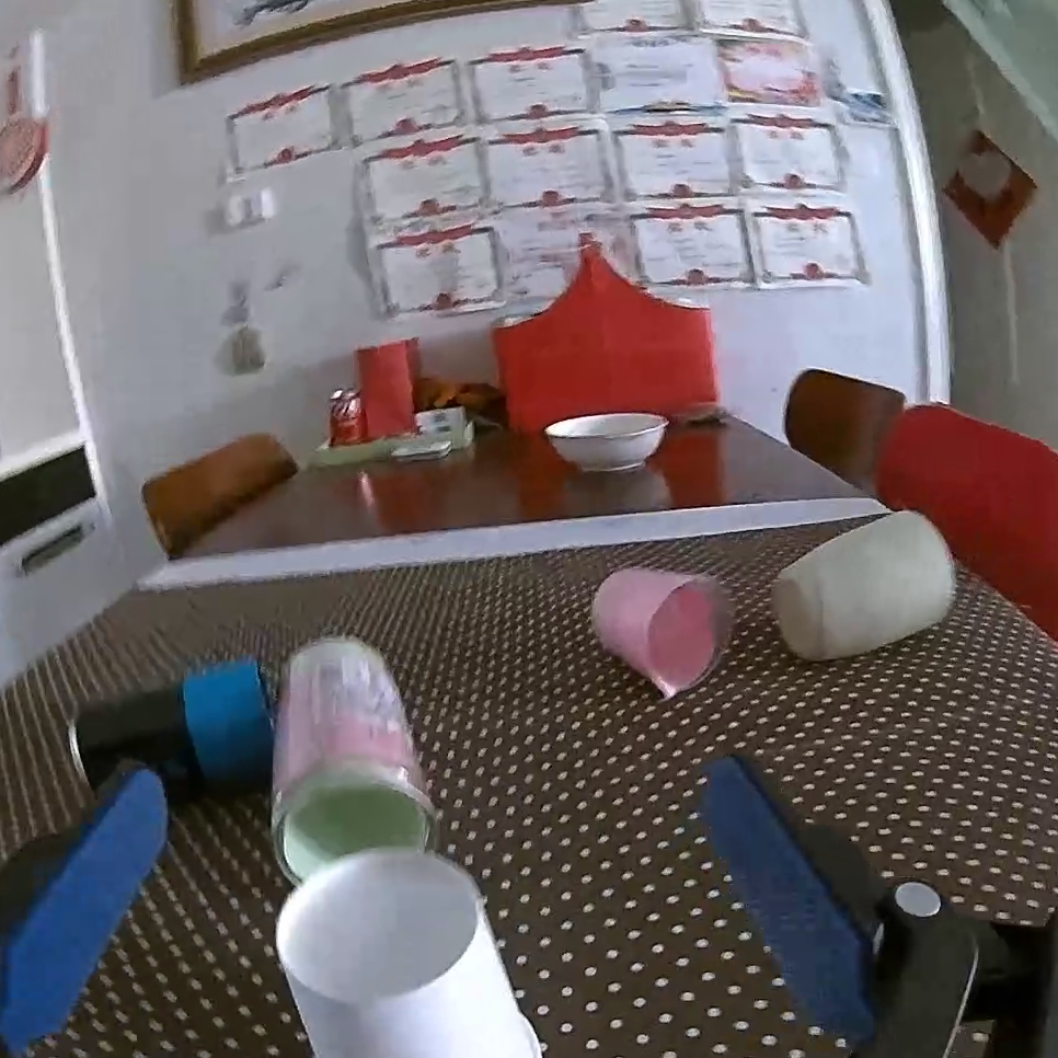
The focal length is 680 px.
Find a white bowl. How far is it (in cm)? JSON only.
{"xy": [597, 440], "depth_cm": 86.0}
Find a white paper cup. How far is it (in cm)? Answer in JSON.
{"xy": [427, 1048], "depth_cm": 13.7}
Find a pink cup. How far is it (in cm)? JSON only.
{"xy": [664, 623], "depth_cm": 37.2}
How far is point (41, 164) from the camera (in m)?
1.320
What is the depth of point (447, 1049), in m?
0.140
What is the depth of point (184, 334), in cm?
149.0
